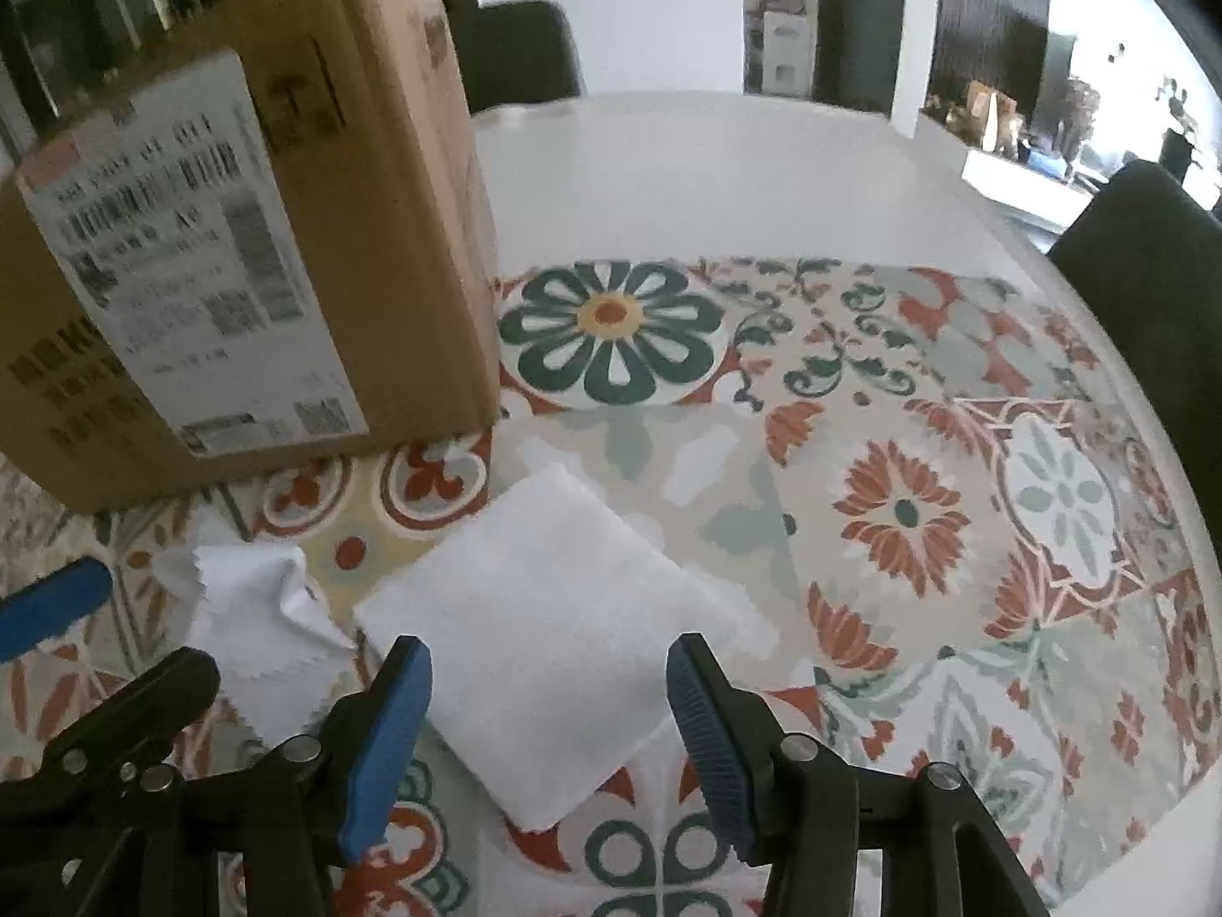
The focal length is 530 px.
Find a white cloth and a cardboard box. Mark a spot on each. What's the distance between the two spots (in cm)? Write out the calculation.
White cloth: pixel (546, 615), depth ≈ 14.1 cm
Cardboard box: pixel (357, 106), depth ≈ 7.8 cm
Difference in the image plane ≈ 11.7 cm
Depth difference = 14.1 - 7.8 = 6.3 cm
Straight-line distance = sqrt(difference in the image plane^2 + depth difference^2) = sqrt(11.7^2 + 6.3^2) = 13.3 cm
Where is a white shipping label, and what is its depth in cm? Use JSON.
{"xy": [157, 207], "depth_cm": 8.4}
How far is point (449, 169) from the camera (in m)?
0.123
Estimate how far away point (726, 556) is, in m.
0.146
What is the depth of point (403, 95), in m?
0.081
